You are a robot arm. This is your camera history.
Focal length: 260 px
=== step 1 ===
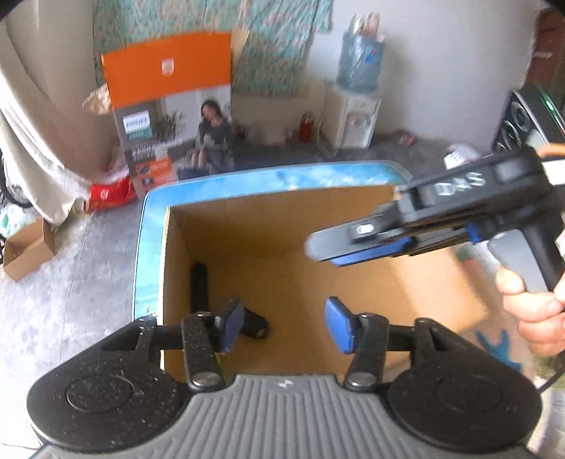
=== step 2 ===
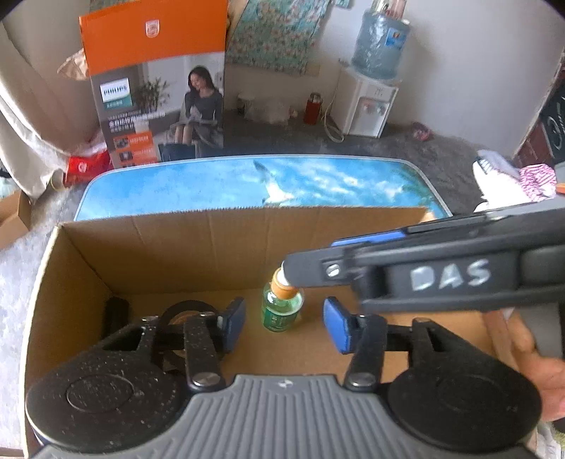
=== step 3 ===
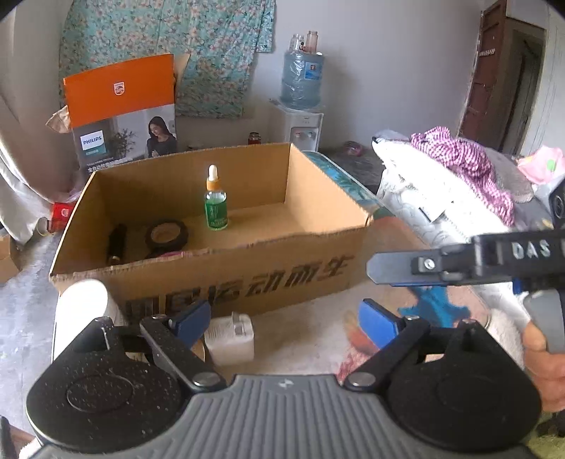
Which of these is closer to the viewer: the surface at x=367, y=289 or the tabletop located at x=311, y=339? The tabletop located at x=311, y=339.
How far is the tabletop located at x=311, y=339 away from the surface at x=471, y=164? 57.6 cm.
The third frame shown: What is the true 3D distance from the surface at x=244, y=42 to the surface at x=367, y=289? 168.1 cm.
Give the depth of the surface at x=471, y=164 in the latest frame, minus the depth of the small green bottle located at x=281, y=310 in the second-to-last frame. 30.1 cm.
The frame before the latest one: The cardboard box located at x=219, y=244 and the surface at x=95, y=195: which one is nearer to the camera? The cardboard box located at x=219, y=244.
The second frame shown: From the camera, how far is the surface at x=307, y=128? 140.4 cm.
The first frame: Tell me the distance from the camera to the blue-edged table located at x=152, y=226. 42.9 cm.
